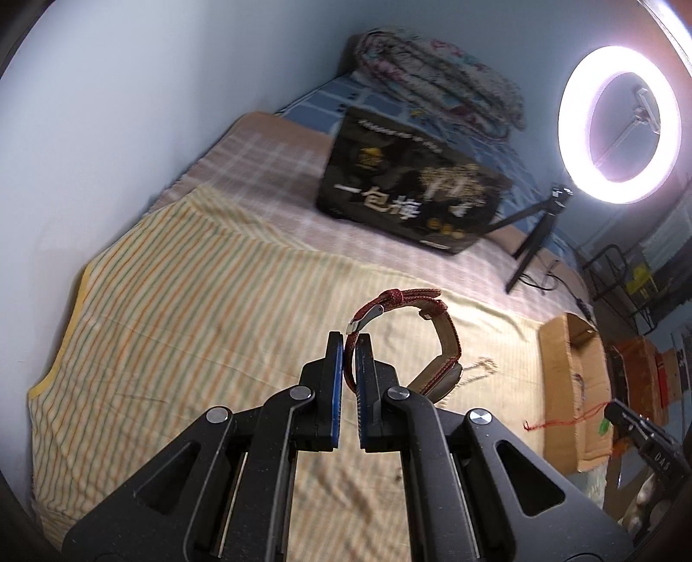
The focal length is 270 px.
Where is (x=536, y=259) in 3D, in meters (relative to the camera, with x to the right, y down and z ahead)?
(0.436, -0.031, 0.497)

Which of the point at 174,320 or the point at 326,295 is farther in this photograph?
the point at 326,295

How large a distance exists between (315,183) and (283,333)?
0.230 m

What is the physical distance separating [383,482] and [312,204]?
1.086 ft

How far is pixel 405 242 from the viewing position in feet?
1.196

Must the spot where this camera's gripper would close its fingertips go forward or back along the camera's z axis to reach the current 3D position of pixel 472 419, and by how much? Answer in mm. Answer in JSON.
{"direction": "back", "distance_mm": 67}

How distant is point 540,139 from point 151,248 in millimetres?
1884

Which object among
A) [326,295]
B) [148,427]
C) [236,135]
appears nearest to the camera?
[148,427]

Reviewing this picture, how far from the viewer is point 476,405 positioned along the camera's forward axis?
0.837 ft

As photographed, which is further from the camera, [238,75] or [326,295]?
[238,75]

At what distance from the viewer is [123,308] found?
0.183 m

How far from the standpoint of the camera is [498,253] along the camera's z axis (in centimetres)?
44.4

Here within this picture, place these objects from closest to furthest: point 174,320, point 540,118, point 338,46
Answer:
point 174,320 < point 338,46 < point 540,118

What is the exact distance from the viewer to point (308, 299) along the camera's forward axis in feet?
0.863

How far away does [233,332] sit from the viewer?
0.717 ft

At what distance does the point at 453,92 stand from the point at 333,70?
460mm

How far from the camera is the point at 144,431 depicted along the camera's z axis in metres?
0.142

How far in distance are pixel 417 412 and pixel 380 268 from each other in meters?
0.251

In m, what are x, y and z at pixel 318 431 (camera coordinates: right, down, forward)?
(-0.008, 0.045, 0.066)

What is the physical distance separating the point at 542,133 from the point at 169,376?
1909 millimetres

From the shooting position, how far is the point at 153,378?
168mm

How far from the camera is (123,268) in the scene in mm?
199

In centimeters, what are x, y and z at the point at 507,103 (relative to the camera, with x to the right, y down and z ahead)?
(61.2, -64.2, 72.4)

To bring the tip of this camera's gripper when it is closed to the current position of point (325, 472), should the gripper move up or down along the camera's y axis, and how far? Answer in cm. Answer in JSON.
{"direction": "down", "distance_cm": 13.2}

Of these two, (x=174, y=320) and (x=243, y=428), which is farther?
(x=174, y=320)

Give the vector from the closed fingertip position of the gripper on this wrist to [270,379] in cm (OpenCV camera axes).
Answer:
(-6.5, 5.6, 7.8)

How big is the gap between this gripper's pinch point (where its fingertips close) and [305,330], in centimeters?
12.2
